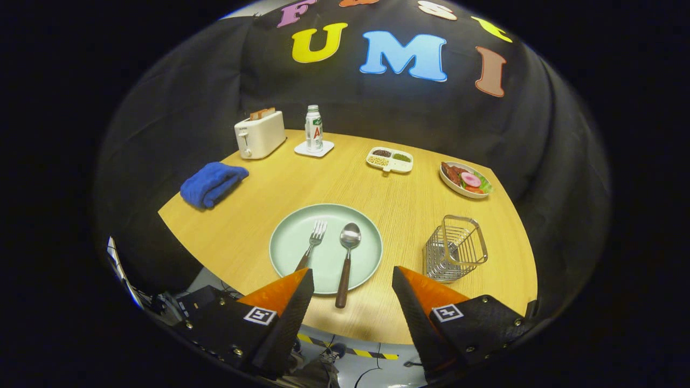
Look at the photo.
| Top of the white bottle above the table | 19.4 centimeters. |
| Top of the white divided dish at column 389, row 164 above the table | 1.7 centimeters. |
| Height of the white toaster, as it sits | 16.6 centimeters. |
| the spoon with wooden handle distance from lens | 33.5 centimeters. |
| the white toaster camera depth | 53.9 centimeters. |
